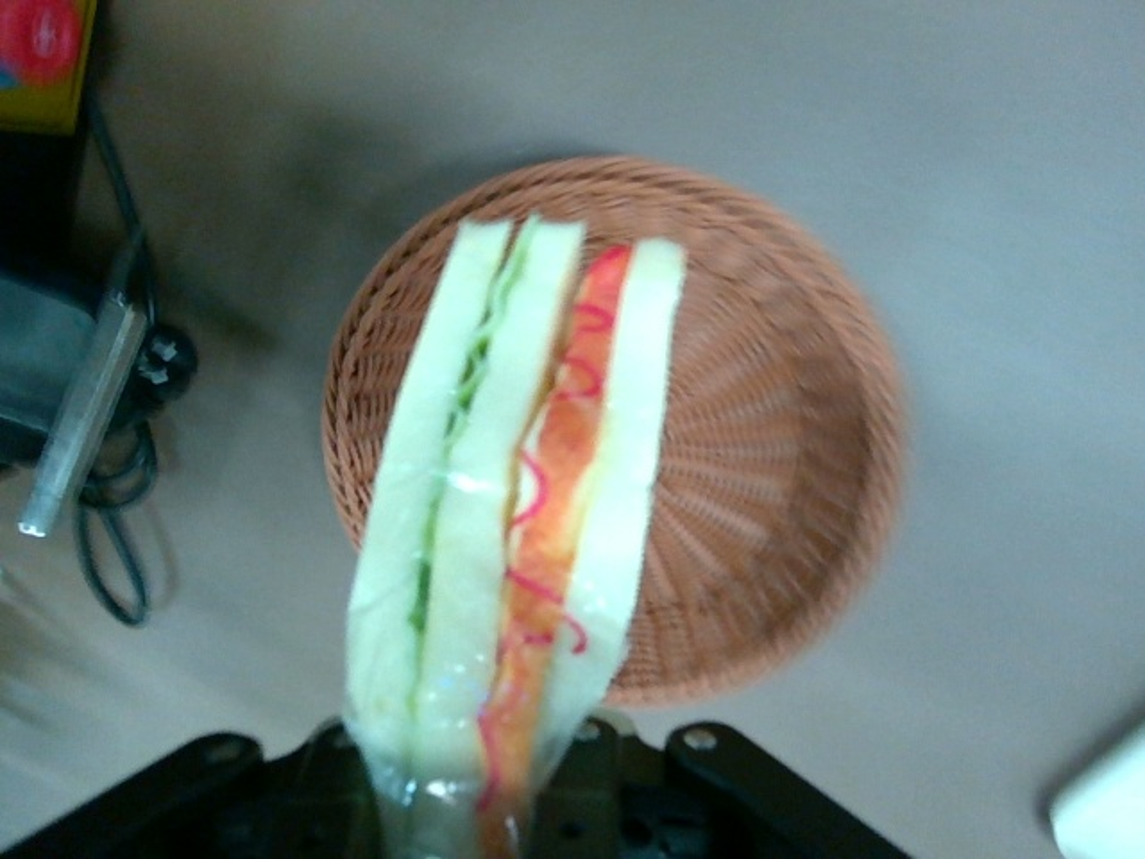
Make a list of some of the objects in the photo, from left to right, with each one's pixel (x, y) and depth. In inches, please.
1. black electronic device: [86, 362]; 13.6 in
2. brown wicker basket: [777, 493]; 15.0 in

